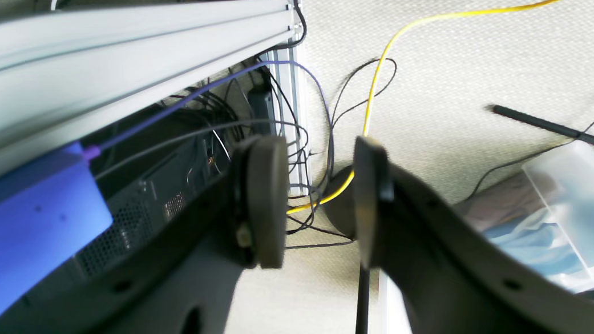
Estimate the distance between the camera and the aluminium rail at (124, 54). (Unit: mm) 204 millimetres
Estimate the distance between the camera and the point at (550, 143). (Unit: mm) 579 millimetres
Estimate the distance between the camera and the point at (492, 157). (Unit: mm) 622 millimetres
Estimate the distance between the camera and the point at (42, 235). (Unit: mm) 144 millimetres
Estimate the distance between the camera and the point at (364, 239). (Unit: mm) 98 millimetres
